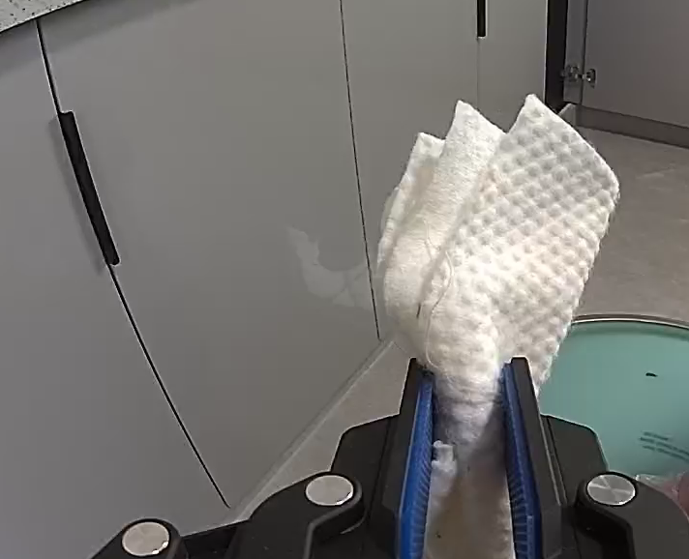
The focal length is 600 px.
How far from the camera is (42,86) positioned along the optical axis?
1.385ft

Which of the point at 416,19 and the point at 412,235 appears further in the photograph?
the point at 416,19

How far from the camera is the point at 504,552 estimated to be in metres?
0.11

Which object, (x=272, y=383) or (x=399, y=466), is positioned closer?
(x=399, y=466)

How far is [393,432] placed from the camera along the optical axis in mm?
97

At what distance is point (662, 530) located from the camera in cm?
6.3

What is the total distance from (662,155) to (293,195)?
1396 millimetres

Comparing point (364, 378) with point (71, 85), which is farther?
point (364, 378)

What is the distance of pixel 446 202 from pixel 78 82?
435mm

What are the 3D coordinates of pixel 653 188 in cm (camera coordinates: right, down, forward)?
(84.9, -24.8, 148.3)

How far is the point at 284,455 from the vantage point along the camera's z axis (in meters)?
0.89

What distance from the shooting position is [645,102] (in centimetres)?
163.7

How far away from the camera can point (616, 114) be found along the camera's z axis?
1.72m

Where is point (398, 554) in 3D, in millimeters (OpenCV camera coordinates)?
(6, 36, 72)

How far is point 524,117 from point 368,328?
34.68 inches

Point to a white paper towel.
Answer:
(497,234)

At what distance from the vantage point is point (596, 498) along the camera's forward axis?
0.231ft

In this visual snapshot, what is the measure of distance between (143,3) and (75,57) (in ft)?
0.27
